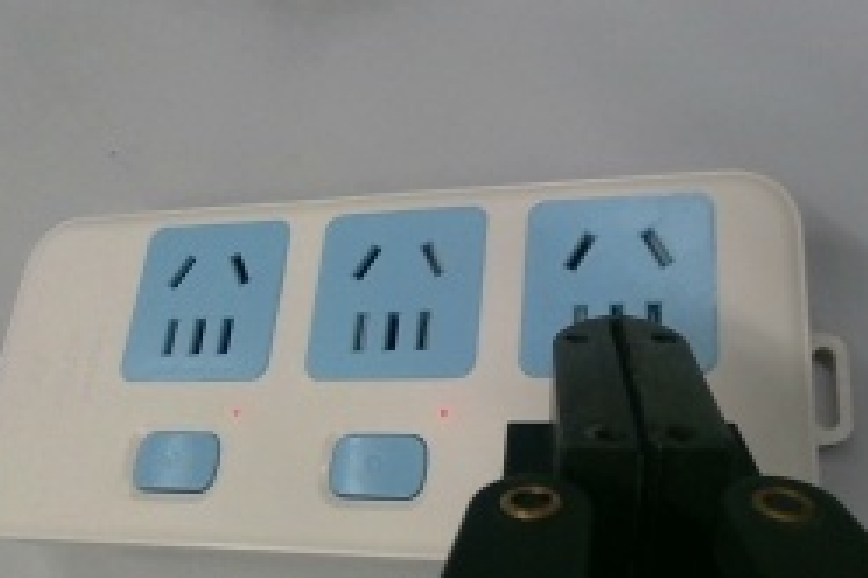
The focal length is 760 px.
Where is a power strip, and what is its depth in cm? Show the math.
Pixel: (390, 362)
Edges: (373, 196), (400, 556)
Span in pixels = sqrt((400 - 373)**2 + (556 - 196)**2) = 361 px
True span ~ 7.0 cm
Distance = focal length * true span / span in pixels = 760 * 7.0 / 361 = 14.7 cm
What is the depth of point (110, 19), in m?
0.233
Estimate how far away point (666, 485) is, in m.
0.075
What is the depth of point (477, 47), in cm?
19.5
